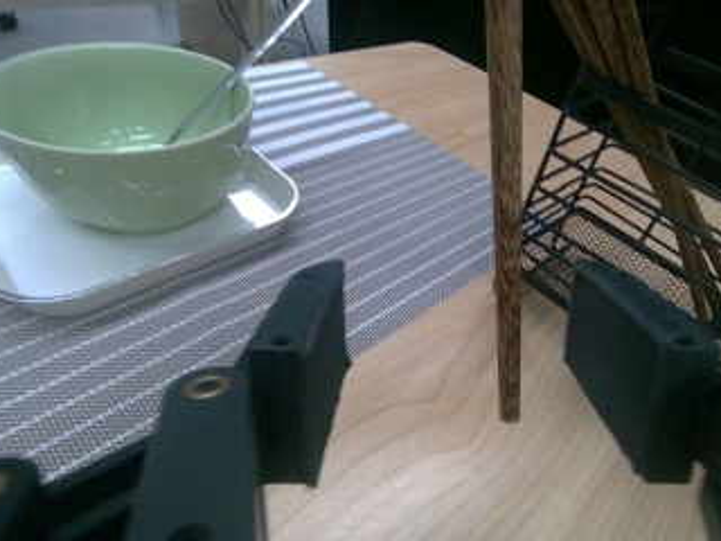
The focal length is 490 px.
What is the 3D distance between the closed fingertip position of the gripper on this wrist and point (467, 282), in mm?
169

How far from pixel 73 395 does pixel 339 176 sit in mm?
203

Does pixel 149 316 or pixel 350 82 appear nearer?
pixel 149 316

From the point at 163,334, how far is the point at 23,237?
3.82 inches

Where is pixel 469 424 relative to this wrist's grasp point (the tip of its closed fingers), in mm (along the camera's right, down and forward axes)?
(28, 60, 98)

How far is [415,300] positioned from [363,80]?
0.287 metres

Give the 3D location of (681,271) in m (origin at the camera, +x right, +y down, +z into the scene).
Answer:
(0.147, 0.000, 0.211)

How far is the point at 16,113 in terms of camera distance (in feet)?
0.839

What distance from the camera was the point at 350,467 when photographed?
192mm

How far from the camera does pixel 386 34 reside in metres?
1.338

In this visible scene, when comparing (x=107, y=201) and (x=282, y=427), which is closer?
(x=282, y=427)

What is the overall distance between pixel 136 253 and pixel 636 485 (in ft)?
0.849

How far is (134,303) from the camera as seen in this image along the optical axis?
24.0 centimetres

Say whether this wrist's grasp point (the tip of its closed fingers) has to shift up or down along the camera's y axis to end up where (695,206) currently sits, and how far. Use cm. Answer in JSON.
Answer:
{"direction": "up", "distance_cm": 3.6}

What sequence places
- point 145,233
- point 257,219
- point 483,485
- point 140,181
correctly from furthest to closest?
1. point 257,219
2. point 145,233
3. point 140,181
4. point 483,485

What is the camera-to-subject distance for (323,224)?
29.9cm

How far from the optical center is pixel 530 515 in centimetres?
18.4

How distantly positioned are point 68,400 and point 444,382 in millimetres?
155

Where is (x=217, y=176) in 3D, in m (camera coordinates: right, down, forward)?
(-0.071, -0.047, 0.253)

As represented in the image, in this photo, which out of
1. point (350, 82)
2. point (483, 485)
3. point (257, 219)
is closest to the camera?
point (483, 485)

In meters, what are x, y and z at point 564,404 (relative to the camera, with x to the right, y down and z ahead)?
(0.096, 0.063, 0.222)

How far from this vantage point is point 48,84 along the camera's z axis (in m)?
0.271

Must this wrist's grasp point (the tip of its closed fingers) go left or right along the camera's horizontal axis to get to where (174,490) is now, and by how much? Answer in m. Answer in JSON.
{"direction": "left", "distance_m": 0.040}

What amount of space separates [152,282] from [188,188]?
4.8 centimetres

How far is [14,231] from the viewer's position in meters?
0.263

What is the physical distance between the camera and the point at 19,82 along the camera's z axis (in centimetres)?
25.8

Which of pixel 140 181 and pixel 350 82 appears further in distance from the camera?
pixel 350 82
